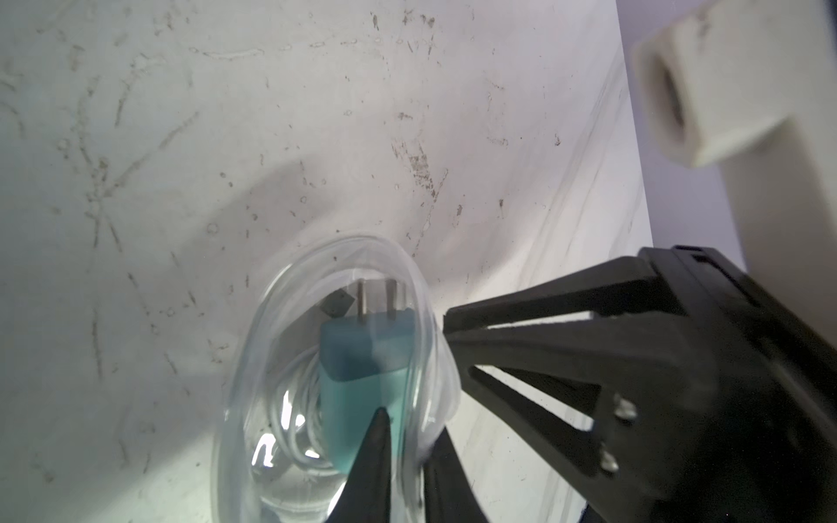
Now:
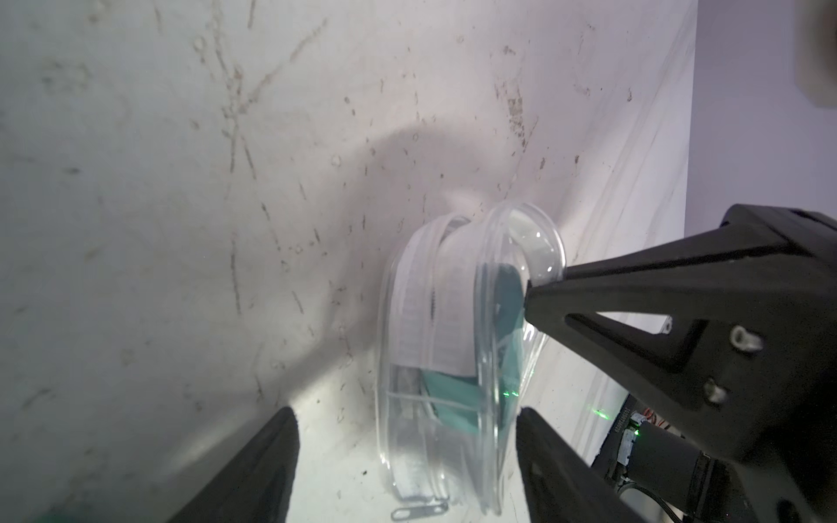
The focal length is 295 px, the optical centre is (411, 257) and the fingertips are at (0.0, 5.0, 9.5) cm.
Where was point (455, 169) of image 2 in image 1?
[353, 224]
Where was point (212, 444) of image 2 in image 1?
[64, 518]
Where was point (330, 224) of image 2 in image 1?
[207, 286]
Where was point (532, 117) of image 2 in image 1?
[440, 170]
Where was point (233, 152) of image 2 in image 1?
[97, 230]
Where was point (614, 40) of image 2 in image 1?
[528, 95]
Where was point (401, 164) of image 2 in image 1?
[288, 225]
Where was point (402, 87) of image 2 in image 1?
[284, 158]
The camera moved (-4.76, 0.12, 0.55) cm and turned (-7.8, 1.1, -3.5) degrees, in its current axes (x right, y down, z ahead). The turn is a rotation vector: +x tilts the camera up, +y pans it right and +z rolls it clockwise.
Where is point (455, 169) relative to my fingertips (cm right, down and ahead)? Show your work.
Same point in image 1: (353, 224)
Lens distortion: small
Corrected for the turn = (353, 224) rotated by (7.8, -1.1, 3.5) degrees = (349, 178)
Disparity in x = 349 - 455 = -106 px
Pixels from centre = 349 - 411 = -62 px
Depth = (focal length × move right - pixels from centre × move ahead) / disparity = (295 × (-4.76) - (-62) × 0.55) / (-106) = (-1404.2 - (-34.1)) / (-106) = -1370.1 / (-106) = 12.9 cm
Right of the camera ≈ 1.9 cm
Down from the camera ≈ -3.6 cm
From the fingertips = (right, down, depth) - fingertips = (1.9, -3.6, 12.9) - (0.0, 5.0, 9.5) = (1.9, -8.6, 3.4) cm
Between the fingers? no
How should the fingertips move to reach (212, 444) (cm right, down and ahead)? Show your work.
Same point in image 1: (64, 518)
Lens distortion: small
Corrected for the turn = (64, 518) rotated by (7.8, -1.1, 3.5) degrees = (72, 439)
Disparity in x = 72 - 212 = -140 px
Pixels from centre = 72 - 411 = -339 px
Depth = (focal length × move right - pixels from centre × move ahead) / disparity = (295 × (-4.76) - (-339) × 0.55) / (-140) = (-1404.2 - (-186.45)) / (-140) = -1217.75 / (-140) = 8.7 cm
Right of the camera ≈ -5.9 cm
Down from the camera ≈ 5.1 cm
From the fingertips = (right, down, depth) - fingertips = (-5.9, 5.1, 8.7) - (0.0, 5.0, 9.5) = (-5.9, 0.1, -0.8) cm
Between the fingers? no
